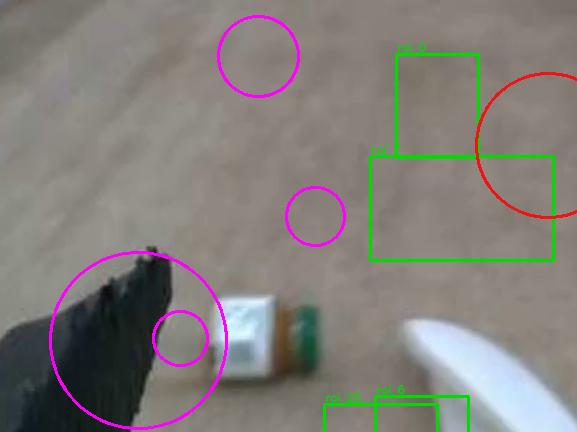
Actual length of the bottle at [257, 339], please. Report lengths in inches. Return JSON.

{"value_in": 3.6}

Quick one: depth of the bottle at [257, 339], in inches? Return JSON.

{"value_in": 20.0}

